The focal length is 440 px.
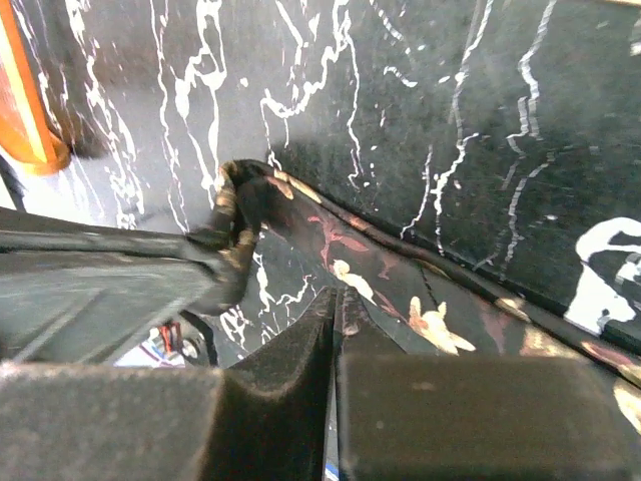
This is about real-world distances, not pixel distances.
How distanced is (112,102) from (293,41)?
7.18 inches

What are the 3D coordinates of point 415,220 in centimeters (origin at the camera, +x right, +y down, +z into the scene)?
(3.8, -0.8, 17.0)

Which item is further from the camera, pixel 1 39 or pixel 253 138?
pixel 1 39

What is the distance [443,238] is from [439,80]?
0.191ft

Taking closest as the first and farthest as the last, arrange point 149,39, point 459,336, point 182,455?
point 182,455 < point 459,336 < point 149,39

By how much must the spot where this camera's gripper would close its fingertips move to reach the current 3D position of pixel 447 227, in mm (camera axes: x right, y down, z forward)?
(43, -24, 11)

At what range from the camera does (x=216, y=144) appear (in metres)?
0.24

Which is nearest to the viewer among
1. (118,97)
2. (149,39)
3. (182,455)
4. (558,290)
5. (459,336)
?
(182,455)

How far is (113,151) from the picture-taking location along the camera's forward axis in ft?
1.10

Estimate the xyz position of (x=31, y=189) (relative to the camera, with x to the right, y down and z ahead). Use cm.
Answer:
(-34.6, -6.1, 55.1)

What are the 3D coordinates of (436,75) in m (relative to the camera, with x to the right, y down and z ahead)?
(0.038, -0.053, 0.138)

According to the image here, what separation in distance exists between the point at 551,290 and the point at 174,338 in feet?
1.19

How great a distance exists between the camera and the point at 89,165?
1.252ft

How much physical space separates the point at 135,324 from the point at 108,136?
8.55 inches

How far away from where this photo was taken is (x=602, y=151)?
11.3 centimetres

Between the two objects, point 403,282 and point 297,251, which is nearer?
point 403,282

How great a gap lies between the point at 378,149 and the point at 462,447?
0.15m

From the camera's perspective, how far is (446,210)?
0.16 metres

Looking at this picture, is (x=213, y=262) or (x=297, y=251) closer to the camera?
(x=213, y=262)

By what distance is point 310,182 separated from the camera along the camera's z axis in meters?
0.20

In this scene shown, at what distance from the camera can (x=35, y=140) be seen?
1.207 feet

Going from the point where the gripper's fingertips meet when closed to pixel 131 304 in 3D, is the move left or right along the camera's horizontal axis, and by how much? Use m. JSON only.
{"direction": "left", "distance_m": 0.071}

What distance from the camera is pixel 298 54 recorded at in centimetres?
17.3

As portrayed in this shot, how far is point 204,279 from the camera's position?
0.521 ft

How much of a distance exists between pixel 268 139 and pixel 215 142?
0.148 feet

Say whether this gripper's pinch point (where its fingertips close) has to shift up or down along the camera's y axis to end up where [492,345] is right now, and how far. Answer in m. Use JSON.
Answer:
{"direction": "down", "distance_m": 0.019}

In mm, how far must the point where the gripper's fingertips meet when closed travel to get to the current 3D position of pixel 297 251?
84
